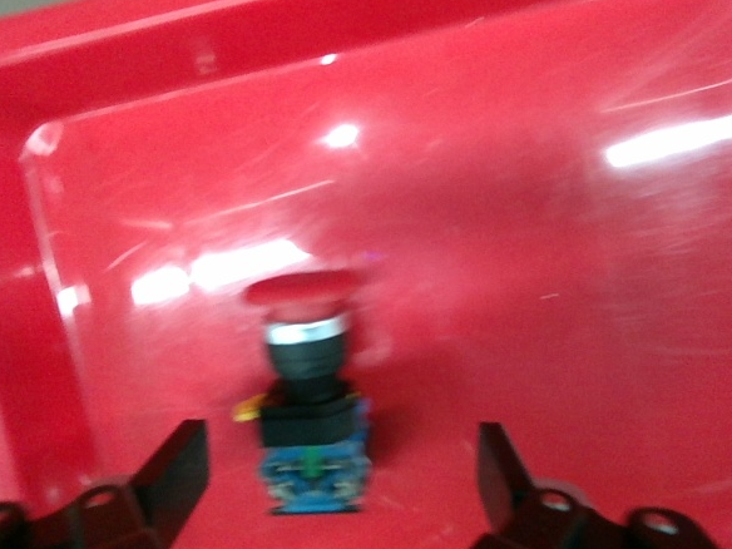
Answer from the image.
Along the viewing direction, how far away is the spot at [167, 149], in mm?
Answer: 183 millimetres
Along the viewing direction, how far away is the red-capped button seen at [308, 390], in mm?
Answer: 163 millimetres
Along the viewing direction, how far away is the red tray seen at [596, 276], in mm?
Answer: 178 millimetres
Along the viewing direction, how far away is the spot at [514, 532], in mm?
Answer: 93 millimetres
Along the viewing direction, how far away is the spot at [347, 476], in mm?
Answer: 162 millimetres
Along the viewing direction, how far away is the spot at [493, 535], in mm?
Answer: 90 millimetres
How much distance separates the camera from the spot at [196, 520], in mm?
Answer: 194 millimetres
